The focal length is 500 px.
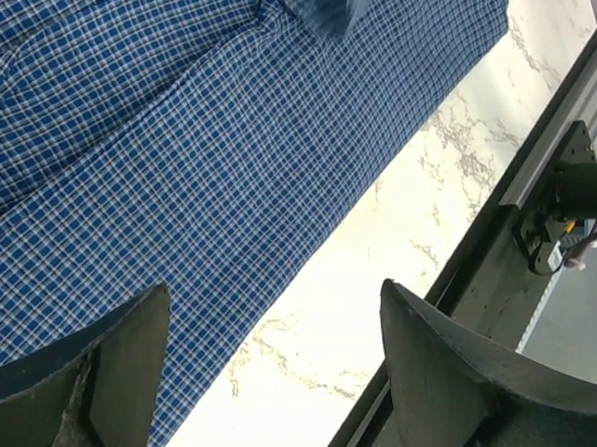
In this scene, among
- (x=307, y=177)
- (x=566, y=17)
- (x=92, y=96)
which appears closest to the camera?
(x=92, y=96)

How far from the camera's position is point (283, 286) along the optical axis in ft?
1.01

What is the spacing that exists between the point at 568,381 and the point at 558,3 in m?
0.63

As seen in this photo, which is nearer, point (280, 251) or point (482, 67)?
point (280, 251)

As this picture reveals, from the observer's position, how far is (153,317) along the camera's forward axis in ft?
0.42

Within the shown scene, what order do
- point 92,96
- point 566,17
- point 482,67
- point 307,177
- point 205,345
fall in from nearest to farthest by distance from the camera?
1. point 92,96
2. point 205,345
3. point 307,177
4. point 482,67
5. point 566,17

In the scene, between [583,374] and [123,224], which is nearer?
[123,224]

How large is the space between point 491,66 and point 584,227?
0.26 metres

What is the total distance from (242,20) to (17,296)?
19.7 centimetres

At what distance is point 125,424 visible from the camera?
103 mm

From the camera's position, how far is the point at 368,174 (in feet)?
1.18

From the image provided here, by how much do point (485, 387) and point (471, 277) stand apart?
1.410ft

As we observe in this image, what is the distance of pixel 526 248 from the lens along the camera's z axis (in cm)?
52.9

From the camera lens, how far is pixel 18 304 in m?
0.22

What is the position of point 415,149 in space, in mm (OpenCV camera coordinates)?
(98, -62, 423)

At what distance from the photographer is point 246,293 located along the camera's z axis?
29.2 cm

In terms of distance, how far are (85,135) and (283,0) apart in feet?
0.46

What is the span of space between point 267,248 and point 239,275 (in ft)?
0.08

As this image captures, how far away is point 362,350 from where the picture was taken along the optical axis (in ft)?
1.27

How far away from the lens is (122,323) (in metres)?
0.10

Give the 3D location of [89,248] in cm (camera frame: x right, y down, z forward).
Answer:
(-10.2, 1.2, 23.7)

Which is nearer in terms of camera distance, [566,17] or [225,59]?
[225,59]

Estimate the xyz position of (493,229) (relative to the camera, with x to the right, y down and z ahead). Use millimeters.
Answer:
(198, 6, 510)
